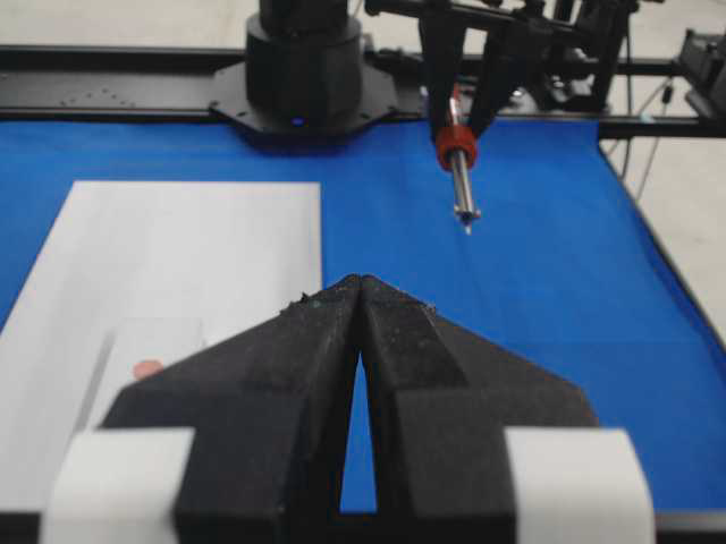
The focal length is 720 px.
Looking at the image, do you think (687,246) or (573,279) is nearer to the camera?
(573,279)

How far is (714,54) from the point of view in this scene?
0.790m

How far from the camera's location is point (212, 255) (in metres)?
0.535

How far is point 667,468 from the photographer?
1.369ft

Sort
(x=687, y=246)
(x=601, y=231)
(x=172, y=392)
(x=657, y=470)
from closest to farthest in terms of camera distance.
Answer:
(x=172, y=392)
(x=657, y=470)
(x=601, y=231)
(x=687, y=246)

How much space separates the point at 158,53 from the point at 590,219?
49.7cm

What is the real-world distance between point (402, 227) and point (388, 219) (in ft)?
0.049

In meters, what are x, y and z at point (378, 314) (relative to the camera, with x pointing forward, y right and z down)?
(0.098, 0.004, 0.006)

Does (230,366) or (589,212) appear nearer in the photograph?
(230,366)

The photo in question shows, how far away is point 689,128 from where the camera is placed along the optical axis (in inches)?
30.49

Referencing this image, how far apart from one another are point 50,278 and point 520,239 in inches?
13.96

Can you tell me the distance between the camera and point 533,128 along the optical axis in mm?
724

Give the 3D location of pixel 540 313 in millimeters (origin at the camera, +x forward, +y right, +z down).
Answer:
(506, 133, 32)

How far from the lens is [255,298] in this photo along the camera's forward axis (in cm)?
49.9

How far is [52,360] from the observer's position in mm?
451

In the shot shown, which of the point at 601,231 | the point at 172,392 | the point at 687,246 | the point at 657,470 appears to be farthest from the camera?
the point at 687,246

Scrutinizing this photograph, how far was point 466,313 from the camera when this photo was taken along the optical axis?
1.648 ft

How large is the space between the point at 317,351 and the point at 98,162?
60.8 cm

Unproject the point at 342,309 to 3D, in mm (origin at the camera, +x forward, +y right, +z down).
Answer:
(101, -1, 6)

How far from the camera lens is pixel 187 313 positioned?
0.487 m

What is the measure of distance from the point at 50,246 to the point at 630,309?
0.427 m

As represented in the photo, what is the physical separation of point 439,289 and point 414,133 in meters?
0.238
